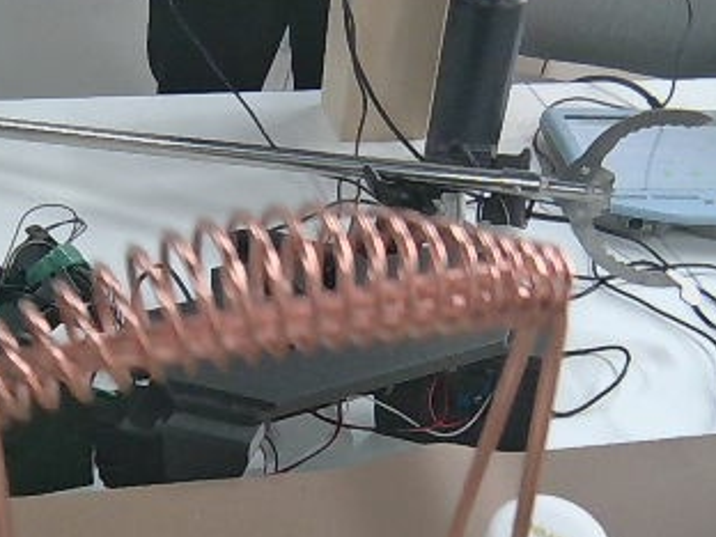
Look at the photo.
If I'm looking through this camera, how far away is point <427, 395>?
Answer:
0.695 m.
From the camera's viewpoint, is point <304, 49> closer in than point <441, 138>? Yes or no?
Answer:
No.
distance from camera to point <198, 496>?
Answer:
0.542 m.
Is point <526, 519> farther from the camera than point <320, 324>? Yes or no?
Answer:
Yes.
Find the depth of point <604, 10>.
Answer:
2.061 m.
